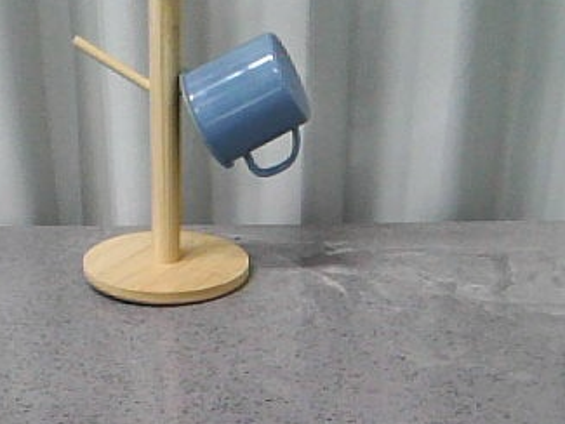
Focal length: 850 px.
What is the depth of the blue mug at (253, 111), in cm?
56.9
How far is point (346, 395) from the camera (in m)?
0.475
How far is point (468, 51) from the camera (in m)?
0.718
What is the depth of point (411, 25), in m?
0.719
